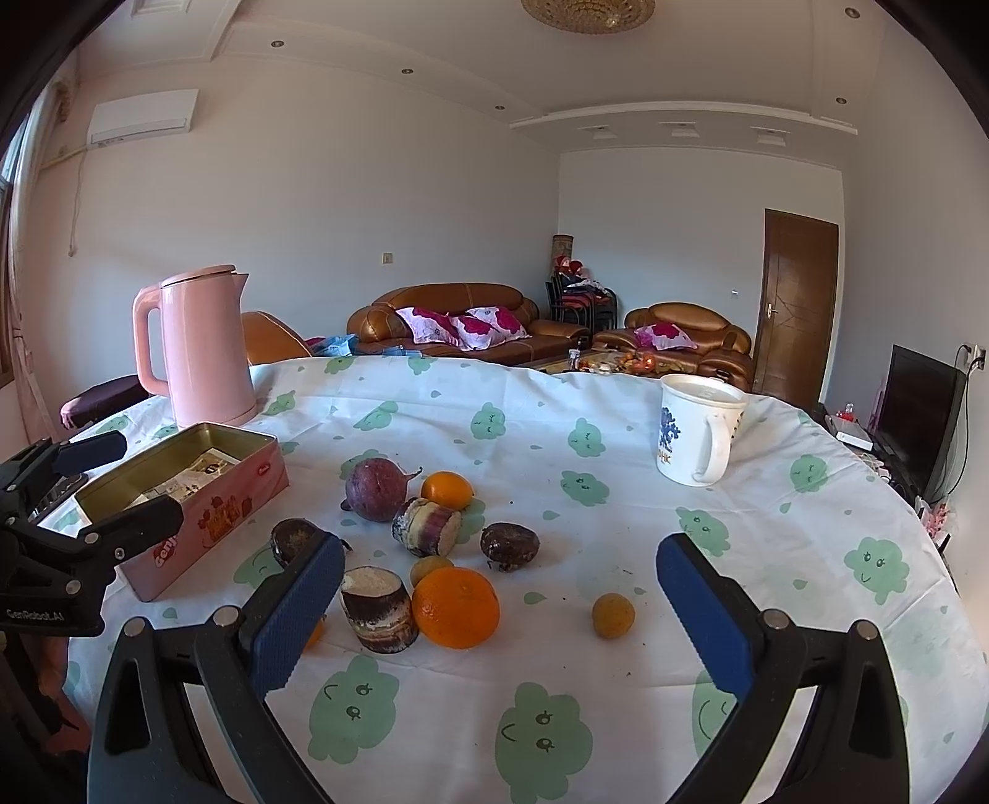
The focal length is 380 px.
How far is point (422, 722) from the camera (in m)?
0.137
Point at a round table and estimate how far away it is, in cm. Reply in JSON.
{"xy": [804, 557], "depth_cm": 22.1}
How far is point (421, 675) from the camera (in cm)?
16.4
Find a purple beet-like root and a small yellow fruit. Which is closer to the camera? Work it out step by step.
Purple beet-like root: at (376, 483), depth ≈ 26.9 cm
Small yellow fruit: at (613, 615), depth ≈ 18.7 cm
Depths: 18.7 < 26.9
Closer: small yellow fruit
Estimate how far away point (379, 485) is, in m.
0.270
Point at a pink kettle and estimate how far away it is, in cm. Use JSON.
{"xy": [200, 353], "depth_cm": 38.8}
